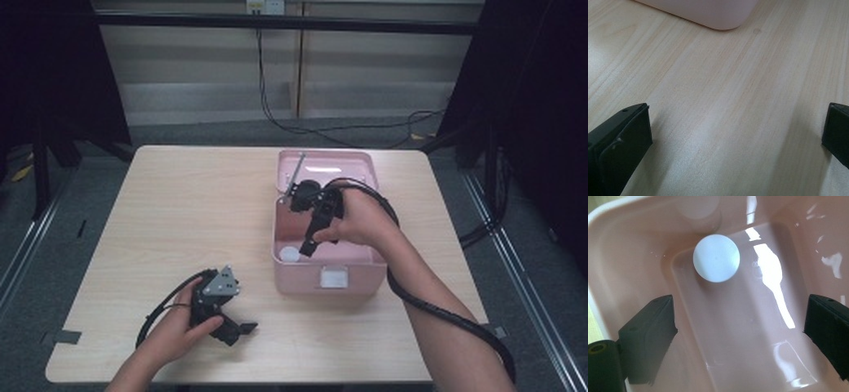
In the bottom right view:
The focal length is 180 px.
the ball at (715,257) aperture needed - 3.9 centimetres.
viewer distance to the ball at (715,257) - 15.1 centimetres.
